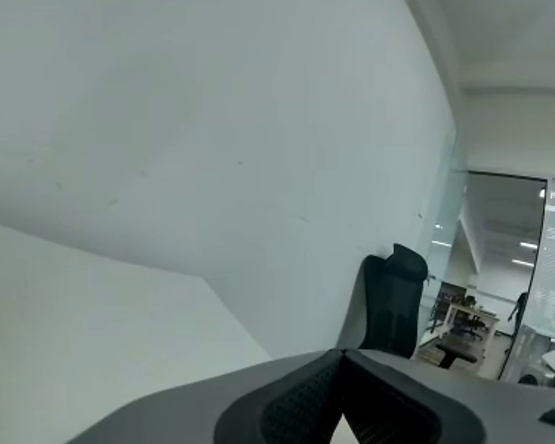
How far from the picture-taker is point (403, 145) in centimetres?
110.9

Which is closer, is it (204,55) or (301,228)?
(204,55)

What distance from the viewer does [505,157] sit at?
4.975 ft

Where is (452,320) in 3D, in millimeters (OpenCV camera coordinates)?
(3472, 2029, 3356)

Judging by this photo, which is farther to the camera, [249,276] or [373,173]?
[373,173]

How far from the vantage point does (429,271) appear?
5.246 feet

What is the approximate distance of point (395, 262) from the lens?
1031 millimetres

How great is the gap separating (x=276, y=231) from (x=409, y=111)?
1.083 metres

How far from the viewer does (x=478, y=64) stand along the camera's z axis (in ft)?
5.061

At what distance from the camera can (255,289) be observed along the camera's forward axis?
0.723 meters

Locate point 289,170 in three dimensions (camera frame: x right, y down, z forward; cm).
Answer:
(3.5, -16.7, 73.0)

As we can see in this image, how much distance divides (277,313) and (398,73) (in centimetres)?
133.7

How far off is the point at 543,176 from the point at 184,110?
2.807 metres

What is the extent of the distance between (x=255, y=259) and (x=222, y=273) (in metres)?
0.109

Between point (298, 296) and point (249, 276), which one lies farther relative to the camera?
point (298, 296)

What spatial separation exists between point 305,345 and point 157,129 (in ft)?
3.086

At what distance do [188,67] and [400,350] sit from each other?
147.9 cm

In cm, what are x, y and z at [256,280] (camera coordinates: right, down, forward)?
(-7.1, 18.7, 72.1)

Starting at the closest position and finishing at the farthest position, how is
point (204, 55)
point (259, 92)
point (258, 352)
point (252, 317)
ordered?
point (258, 352) < point (204, 55) < point (259, 92) < point (252, 317)

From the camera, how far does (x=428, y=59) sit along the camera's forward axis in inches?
45.77

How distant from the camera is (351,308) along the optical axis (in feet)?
3.474

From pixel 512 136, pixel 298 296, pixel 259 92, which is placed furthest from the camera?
pixel 512 136

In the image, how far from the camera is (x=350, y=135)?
2.817 feet
